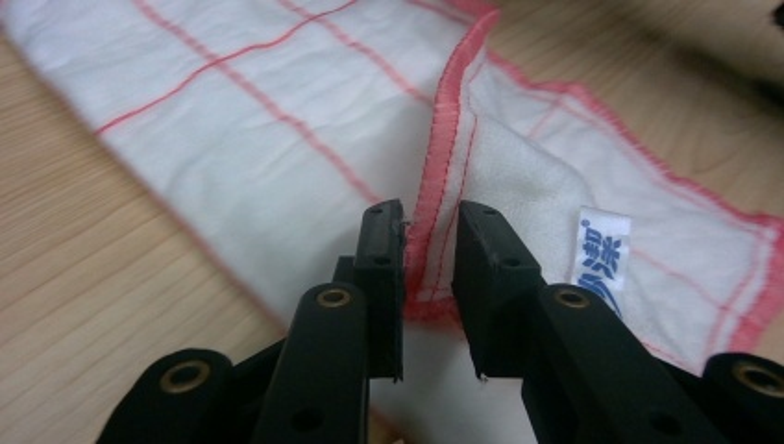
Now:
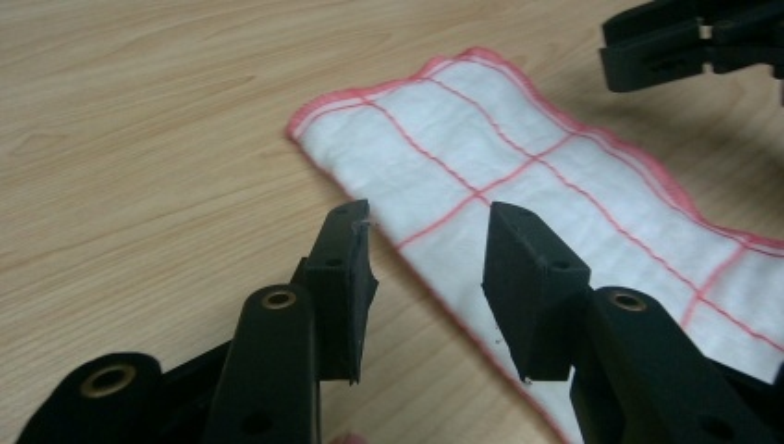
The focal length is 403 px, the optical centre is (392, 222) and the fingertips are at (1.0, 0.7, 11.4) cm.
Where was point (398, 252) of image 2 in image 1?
[97, 138]
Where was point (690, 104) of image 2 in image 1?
out of view
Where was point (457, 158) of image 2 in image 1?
[201, 23]
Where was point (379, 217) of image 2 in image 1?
[71, 99]
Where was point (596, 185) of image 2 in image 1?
[384, 41]
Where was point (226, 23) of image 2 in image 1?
out of view
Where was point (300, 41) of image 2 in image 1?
out of view
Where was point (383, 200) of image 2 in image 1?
[78, 78]
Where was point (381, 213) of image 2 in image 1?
[73, 94]
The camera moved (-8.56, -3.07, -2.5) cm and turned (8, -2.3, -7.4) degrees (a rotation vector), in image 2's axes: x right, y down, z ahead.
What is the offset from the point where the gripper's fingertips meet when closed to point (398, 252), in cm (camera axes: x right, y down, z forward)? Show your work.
Same point in image 1: (97, 138)
Lens distortion: small
Corrected for the turn = (97, 138) rotated by (-8, 2.3, 7.4) degrees = (137, 163)
Disparity in x = 137 - 398 = -261 px
Pixels from centre = 137 - 392 = -255 px
Depth = (focal length × move right - pixels from centre × move ahead) / disparity = (403 × (-8.56) - (-255) × (-2.5)) / (-261) = (-3449.68 - 637.5) / (-261) = -4087.18 / (-261) = 15.7 cm
Right of the camera = (x - centre x) × depth / focal length = (398 - 392) × 15.7 / 403 = 0.2 cm
Down from the camera = (y - centre y) × depth / focal length = (252 - 222) × 15.7 / 403 = 1.2 cm
From the fingertips = (right, down, depth) - fingertips = (0.2, 1.2, 15.7) - (1.0, 0.7, 11.4) = (-0.8, 0.5, 4.3) cm
Between the fingers? no
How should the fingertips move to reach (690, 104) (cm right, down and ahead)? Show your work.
Same point in image 1: out of view, so can't triangulate
Depth ≈ 26.3 cm
Right of the camera ≈ 19.7 cm
Down from the camera ≈ -7.8 cm
From the fingertips = (right, down, depth) - fingertips = (19.7, -7.8, 26.3) - (1.0, 0.7, 11.4) = (18.7, -8.5, 14.9) cm
Between the fingers? no
